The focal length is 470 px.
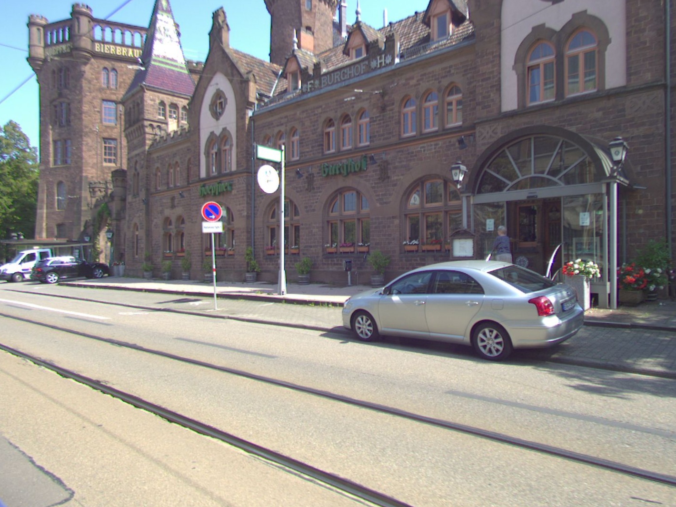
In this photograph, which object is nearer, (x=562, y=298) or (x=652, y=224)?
(x=562, y=298)

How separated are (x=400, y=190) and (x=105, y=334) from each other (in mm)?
10786

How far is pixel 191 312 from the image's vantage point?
48.9 ft

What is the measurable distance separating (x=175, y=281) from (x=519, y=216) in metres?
20.4

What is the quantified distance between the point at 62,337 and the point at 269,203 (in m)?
13.3

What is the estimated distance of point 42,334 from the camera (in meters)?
10.1

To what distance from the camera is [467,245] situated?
12.7m

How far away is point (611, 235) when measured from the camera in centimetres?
1023

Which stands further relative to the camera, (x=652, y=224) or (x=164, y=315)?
(x=164, y=315)

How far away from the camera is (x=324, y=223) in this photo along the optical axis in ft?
66.1

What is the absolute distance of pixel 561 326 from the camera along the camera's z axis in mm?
6681

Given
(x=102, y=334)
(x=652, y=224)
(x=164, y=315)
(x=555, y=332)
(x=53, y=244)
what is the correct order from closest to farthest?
(x=555, y=332), (x=102, y=334), (x=652, y=224), (x=164, y=315), (x=53, y=244)

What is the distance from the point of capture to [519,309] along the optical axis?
6995mm

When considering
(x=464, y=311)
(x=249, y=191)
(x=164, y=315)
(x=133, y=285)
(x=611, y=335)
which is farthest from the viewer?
(x=133, y=285)

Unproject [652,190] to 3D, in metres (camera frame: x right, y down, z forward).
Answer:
(7.88, -1.53, 11.61)

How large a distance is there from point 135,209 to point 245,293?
1650 centimetres

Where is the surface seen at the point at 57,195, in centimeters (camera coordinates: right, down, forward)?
(-2561, -515, 4448)

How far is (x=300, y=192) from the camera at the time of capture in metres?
21.0

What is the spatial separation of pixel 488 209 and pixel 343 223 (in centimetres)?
685

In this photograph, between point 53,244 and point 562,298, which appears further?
point 53,244

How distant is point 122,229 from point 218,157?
1342cm

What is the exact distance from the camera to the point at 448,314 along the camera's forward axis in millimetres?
7796

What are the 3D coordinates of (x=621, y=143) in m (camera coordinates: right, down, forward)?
(6.16, -2.32, 10.06)
